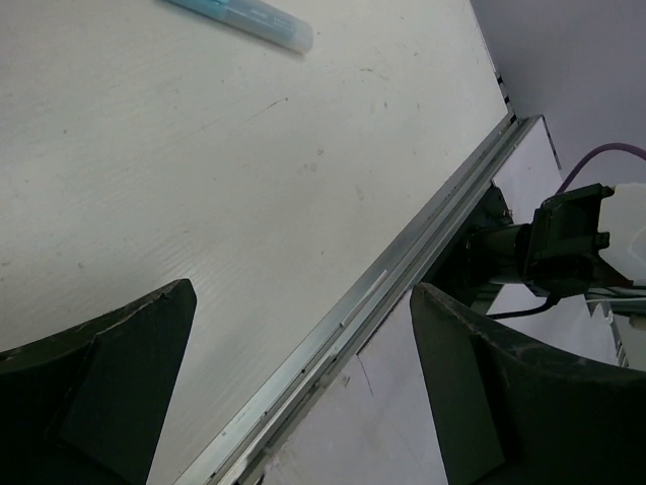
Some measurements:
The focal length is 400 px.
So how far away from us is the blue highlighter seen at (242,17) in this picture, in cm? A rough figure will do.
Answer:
About 27 cm.
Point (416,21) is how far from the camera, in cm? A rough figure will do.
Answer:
About 42 cm.
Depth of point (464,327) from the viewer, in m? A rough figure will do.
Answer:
About 0.10 m.
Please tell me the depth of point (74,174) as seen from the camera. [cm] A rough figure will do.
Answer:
About 21 cm.
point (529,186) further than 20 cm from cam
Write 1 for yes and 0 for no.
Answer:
1
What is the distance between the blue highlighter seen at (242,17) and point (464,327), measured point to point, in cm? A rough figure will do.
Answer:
About 26 cm.
